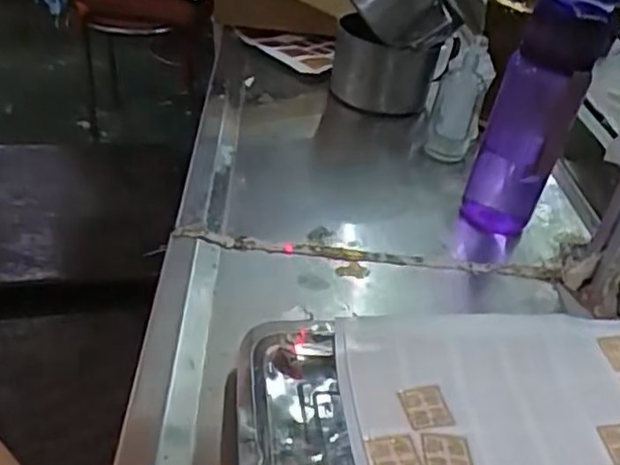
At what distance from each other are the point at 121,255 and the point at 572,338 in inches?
53.94

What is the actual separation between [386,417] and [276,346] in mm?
88

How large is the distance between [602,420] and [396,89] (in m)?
0.422

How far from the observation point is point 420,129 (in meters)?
0.783

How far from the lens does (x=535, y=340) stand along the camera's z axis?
49.3 centimetres

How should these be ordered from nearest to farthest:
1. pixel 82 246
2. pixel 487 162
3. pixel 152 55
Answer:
pixel 487 162
pixel 82 246
pixel 152 55

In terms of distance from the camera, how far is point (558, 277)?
57.7 centimetres

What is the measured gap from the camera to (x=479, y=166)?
62.2 cm

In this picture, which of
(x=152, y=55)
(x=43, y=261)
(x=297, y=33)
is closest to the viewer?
(x=297, y=33)

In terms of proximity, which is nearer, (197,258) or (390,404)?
(390,404)

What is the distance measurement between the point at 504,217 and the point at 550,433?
243mm

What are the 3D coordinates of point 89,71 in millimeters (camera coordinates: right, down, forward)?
(-757, -551, 2190)

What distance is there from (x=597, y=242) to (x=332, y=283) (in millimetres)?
233

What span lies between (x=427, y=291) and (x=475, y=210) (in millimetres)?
127

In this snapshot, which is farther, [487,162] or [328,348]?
[487,162]

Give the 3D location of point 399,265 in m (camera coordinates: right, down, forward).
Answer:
(0.078, 0.029, 0.558)

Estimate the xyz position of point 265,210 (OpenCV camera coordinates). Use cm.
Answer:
(-6.5, -3.3, 93.3)

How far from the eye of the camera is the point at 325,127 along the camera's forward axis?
2.678ft

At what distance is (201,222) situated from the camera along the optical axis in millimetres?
548

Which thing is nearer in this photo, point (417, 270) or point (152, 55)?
point (417, 270)

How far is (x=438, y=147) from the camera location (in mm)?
714

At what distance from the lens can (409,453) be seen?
1.332 ft

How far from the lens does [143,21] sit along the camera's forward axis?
4.547 ft
